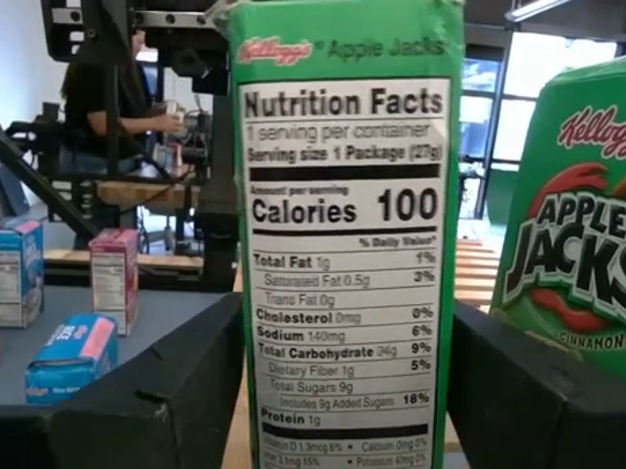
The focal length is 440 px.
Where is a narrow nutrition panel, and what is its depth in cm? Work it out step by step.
Location: (340, 353)
Edges: (242, 243), (450, 243)
Span in the image = 450 - 242 = 208 px
True span ~ 3.7 cm
Depth = focal length * true span / span in the image = 440 * 3.7 / 208 = 7.8 cm
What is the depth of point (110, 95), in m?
1.731
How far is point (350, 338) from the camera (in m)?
0.082
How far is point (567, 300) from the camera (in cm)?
11.7
